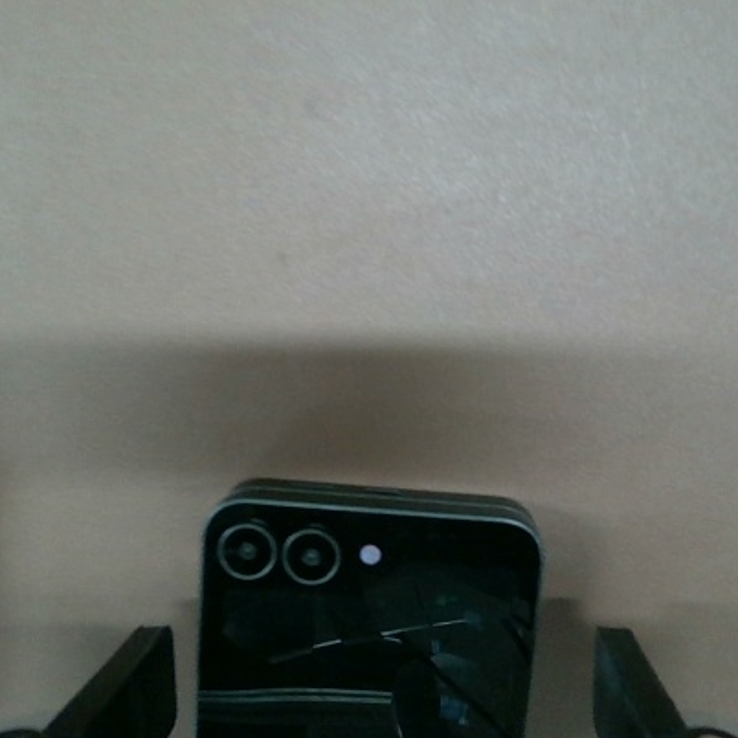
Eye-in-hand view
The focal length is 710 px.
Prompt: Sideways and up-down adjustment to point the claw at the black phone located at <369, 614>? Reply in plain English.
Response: 0.2 cm left and 1.4 cm up in the end effector's frame.

